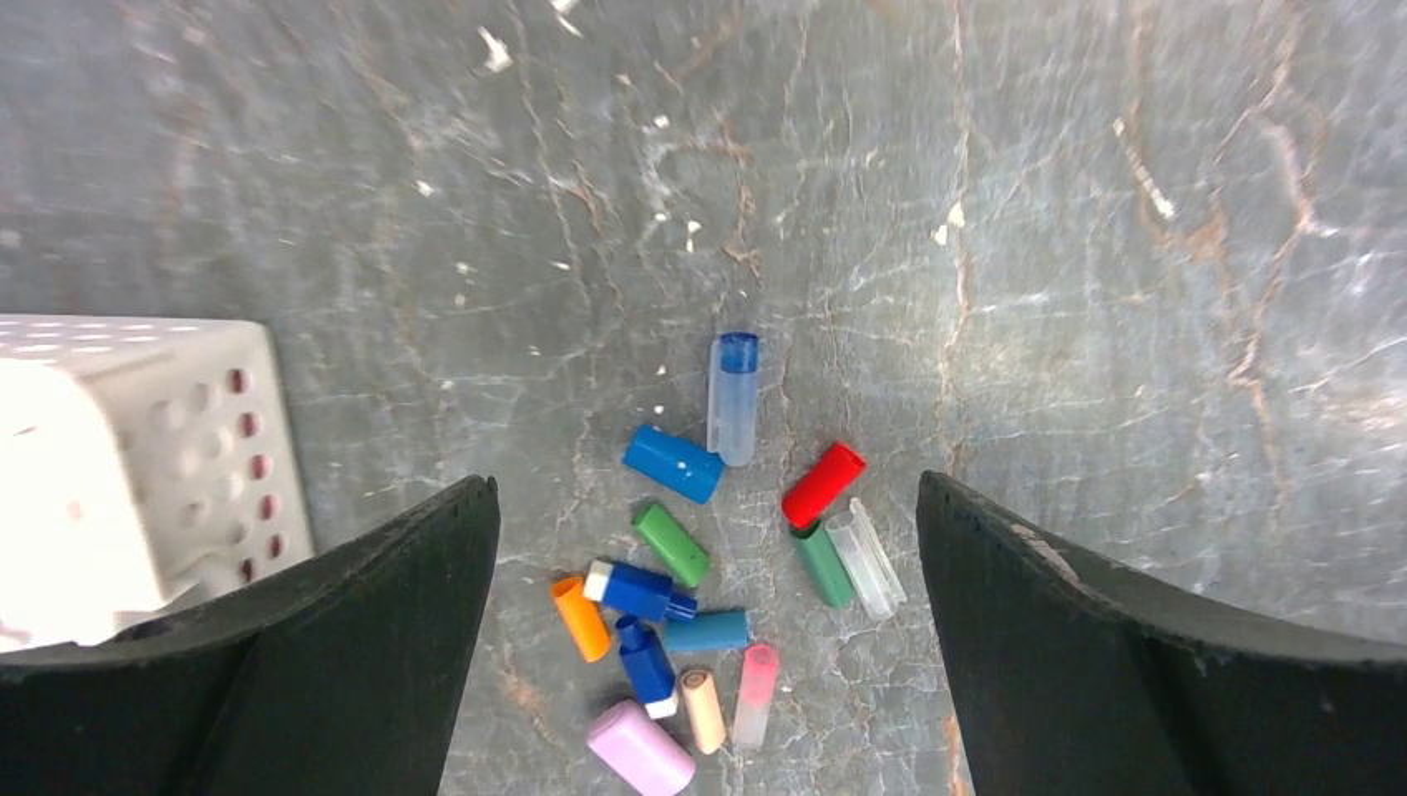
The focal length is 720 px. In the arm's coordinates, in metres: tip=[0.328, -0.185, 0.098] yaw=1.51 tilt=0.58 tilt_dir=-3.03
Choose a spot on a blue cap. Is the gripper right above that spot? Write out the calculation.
Blue cap: at (666, 456)
Spot straight below the gripper: (737, 377)
Gap right in the picture ≈ -0.023 m
Gap up in the picture ≈ -0.024 m
Picture right, in the arm's axes = (cos(yaw), sin(yaw)) = (cos(1.51), sin(1.51)) = (0.061, 0.998)
Picture up, in the arm's axes = (-sin(yaw), cos(yaw)) = (-0.998, 0.061)
Move = gap right × picture right + gap up × picture up = -0.023 × (0.061, 0.998) + (-0.024) × (-0.998, 0.061) = (0.023, -0.024) m
New position = tip + move = (0.328, -0.185) + (0.023, -0.024) = (0.351, -0.209) m
Length of the move = √(0.023² + (-0.024)²) = 0.033 m
Lined up (within 0.02 m)? 0.033 ≥ 0.02, so no
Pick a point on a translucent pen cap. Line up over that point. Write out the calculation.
Translucent pen cap: at (847, 526)
Spot straight below the gripper: (737, 377)
Gap right in the picture ≈ 0.036 m
Gap up in the picture ≈ -0.051 m
Picture right, in the arm's axes = (cos(yaw), sin(yaw)) = (cos(1.51), sin(1.51)) = (0.061, 0.998)
Picture up, in the arm's axes = (-sin(yaw), cos(yaw)) = (-0.998, 0.061)
Move = gap right × picture right + gap up × picture up = 0.036 × (0.061, 0.998) + (-0.051) × (-0.998, 0.061) = (0.053, 0.033) m
New position = tip + move = (0.328, -0.185) + (0.053, 0.033) = (0.381, -0.152) m
Length of the move = √(0.053² + 0.033²) = 0.062 m
Lined up already (within 0.02 m)? 0.062 ≥ 0.02, so no
